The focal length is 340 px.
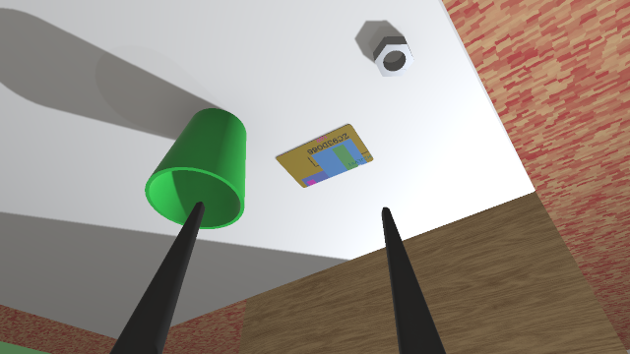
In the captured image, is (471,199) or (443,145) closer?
(443,145)

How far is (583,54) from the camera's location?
1.17 metres

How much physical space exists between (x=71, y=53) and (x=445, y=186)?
36.9 cm

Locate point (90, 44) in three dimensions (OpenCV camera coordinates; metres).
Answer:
(-0.174, -0.102, 0.266)

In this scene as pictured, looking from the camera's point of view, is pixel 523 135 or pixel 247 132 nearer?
pixel 247 132

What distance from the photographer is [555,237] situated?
644mm

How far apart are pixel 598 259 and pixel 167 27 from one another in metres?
2.72

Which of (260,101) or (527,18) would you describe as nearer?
(260,101)

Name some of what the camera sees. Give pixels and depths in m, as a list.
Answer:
- card (326, 156): 0.348 m
- cup (208, 153): 0.256 m
- nut (398, 64): 0.268 m

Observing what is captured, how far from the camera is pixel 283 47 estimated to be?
0.27 m

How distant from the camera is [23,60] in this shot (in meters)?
0.28

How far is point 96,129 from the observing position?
327mm

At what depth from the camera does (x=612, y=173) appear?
1.59m

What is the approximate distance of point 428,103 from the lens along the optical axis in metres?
0.30

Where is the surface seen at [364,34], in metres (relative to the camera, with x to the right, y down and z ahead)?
(0.037, -0.107, 0.258)

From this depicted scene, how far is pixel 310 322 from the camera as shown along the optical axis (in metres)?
0.89

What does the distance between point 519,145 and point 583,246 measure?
1060mm

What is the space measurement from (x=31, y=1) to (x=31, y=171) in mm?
202
